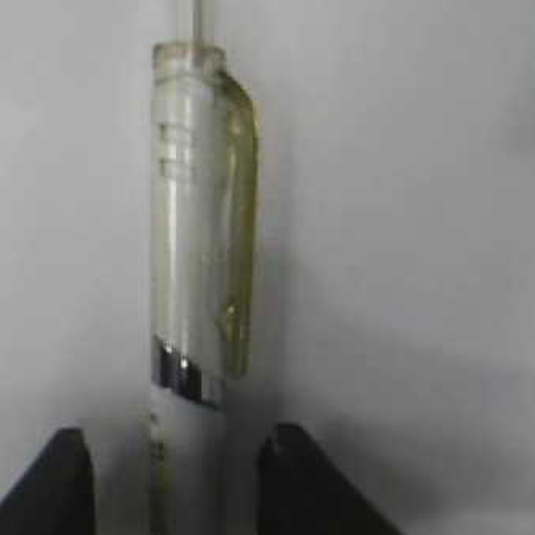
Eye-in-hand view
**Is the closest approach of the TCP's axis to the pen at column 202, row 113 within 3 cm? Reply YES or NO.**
NO

